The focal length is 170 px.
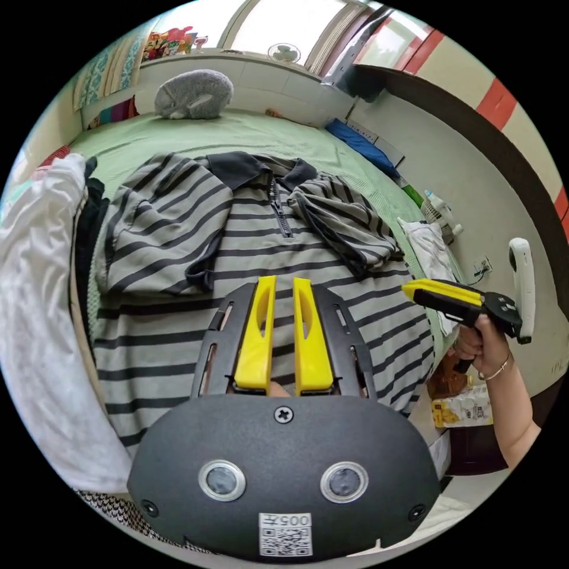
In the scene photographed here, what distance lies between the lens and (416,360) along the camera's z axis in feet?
0.73

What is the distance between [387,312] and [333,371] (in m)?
0.23

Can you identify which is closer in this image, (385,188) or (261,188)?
(261,188)

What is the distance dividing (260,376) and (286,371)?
11.3 cm

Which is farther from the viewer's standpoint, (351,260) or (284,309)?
(351,260)

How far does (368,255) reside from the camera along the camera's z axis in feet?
0.80

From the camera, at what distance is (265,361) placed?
0.231 feet

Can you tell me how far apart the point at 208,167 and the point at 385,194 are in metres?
0.63

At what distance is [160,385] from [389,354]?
29.3 cm

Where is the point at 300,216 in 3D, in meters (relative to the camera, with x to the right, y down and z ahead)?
(0.023, -0.121, 0.263)

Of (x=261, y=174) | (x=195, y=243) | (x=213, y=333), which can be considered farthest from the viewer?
(x=261, y=174)

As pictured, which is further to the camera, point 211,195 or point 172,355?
point 211,195

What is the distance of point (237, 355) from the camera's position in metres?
0.07

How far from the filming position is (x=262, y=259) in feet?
0.71

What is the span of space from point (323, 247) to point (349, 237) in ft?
0.18

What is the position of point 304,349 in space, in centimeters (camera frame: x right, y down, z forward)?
(0.8, 2.9, 7.6)

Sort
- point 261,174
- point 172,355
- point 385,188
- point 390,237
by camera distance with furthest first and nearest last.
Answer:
point 385,188 → point 390,237 → point 261,174 → point 172,355

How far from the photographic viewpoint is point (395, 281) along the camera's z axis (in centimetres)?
27.7

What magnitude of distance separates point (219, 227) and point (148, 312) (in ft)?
0.44

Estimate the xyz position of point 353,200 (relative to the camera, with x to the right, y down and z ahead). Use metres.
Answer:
(0.144, -0.194, 0.316)

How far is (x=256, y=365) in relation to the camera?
68 millimetres

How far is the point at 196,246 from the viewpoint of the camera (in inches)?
7.32

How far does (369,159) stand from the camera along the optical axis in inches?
32.34
